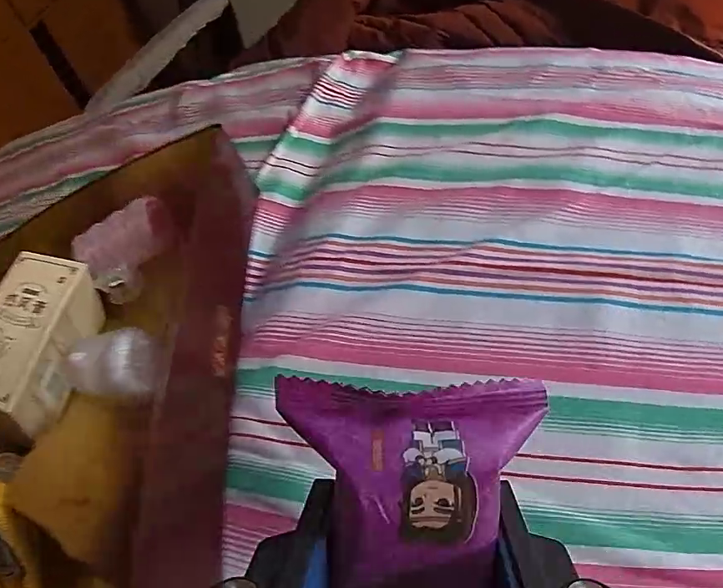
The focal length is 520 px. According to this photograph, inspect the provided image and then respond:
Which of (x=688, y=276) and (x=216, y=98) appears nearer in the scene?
(x=688, y=276)

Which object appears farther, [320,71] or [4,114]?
[4,114]

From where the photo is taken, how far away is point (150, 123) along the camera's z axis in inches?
18.79

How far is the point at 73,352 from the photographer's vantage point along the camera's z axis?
22.7cm

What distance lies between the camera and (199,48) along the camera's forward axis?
1041mm

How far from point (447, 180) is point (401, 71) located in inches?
5.83

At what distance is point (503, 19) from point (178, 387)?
43.7cm

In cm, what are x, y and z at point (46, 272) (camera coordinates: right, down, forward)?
(-18.1, -1.8, 25.5)

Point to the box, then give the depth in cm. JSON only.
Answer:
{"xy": [186, 411], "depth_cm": 17.9}

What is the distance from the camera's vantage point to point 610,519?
0.483ft

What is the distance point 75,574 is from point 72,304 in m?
0.14

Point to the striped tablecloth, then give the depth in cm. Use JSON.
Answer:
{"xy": [662, 244], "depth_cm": 21.2}

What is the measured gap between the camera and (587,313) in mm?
201

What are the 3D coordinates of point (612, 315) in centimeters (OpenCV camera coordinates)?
(10.4, 0.7, 19.6)

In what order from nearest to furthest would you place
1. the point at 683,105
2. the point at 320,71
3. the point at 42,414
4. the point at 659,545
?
the point at 659,545 → the point at 42,414 → the point at 683,105 → the point at 320,71

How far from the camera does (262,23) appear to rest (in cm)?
95.7

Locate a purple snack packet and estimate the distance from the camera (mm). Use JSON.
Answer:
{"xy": [412, 444], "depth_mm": 96}

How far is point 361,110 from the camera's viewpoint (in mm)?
354

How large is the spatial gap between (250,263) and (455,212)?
0.12 m

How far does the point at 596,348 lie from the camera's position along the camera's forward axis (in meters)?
0.19
